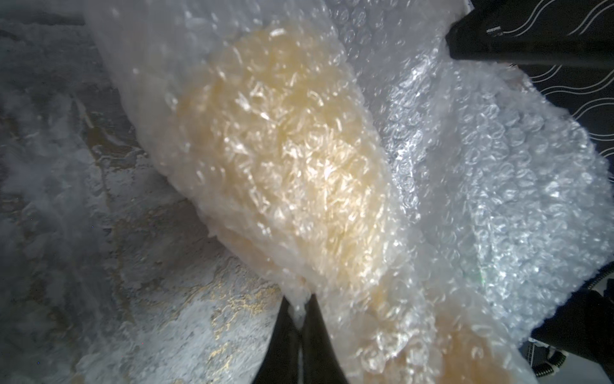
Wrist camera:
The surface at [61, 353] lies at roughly 113 millimetres from the camera.
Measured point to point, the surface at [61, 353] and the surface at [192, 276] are 67 millimetres apart.
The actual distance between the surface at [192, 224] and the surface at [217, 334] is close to 70 millimetres.
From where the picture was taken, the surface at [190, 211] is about 143 millimetres away.
